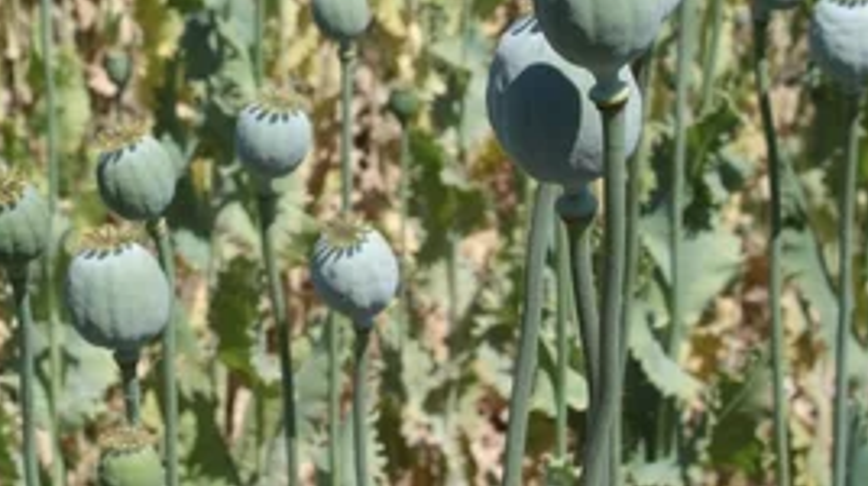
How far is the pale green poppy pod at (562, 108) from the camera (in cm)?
187.0
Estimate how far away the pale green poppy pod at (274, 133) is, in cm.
225.7
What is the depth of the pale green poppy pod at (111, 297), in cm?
211.6
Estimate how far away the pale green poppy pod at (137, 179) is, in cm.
219.7
